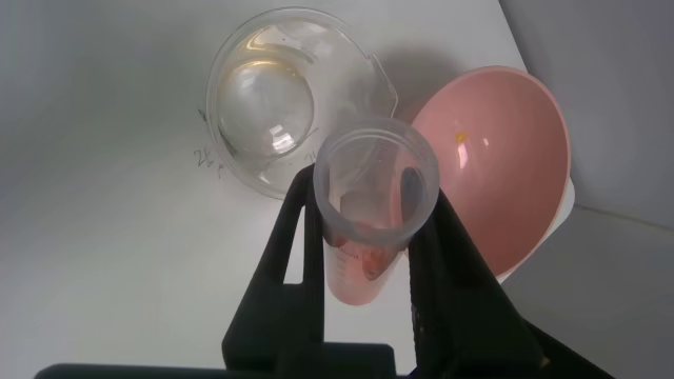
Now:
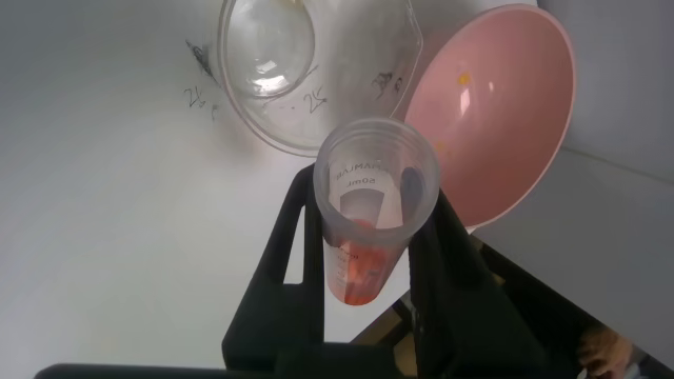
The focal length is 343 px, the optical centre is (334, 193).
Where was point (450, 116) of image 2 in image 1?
[450, 172]
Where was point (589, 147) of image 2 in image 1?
[602, 203]
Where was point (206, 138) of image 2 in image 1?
[212, 195]
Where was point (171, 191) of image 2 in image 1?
[176, 245]
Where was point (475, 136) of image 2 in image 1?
[477, 191]
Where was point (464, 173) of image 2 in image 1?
[470, 228]
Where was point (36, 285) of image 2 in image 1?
[37, 340]
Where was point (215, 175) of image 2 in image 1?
[219, 230]
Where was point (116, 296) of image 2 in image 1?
[114, 354]
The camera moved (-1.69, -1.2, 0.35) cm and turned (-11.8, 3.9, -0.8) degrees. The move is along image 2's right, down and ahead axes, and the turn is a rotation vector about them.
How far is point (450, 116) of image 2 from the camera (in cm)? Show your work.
Match in image 1: (450, 172)
Lens distortion: small
With the camera's turn undone = (450, 172) rotated by (11.8, -3.9, 0.8) degrees = (429, 102)
Disparity in x = 429 - 450 = -21 px
Pixels from centre = 429 - 334 = 95 px
Depth = (focal length * move right - pixels from centre * move ahead) / disparity = (343 * (-1.69) - 95 * 0.35) / (-21) = (-579.67 - 33.25) / (-21) = -612.92 / (-21) = 29.2 cm
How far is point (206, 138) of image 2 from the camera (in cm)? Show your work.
Match in image 1: (212, 195)
Lens distortion: small
With the camera's turn undone = (212, 195) rotated by (11.8, -3.9, 0.8) degrees = (182, 120)
Disparity in x = 182 - 206 = -24 px
Pixels from centre = 182 - 334 = -152 px
Depth = (focal length * move right - pixels from centre * move ahead) / disparity = (343 * (-1.69) - (-152) * 0.35) / (-24) = (-579.67 - (-53.2)) / (-24) = -526.47 / (-24) = 21.9 cm
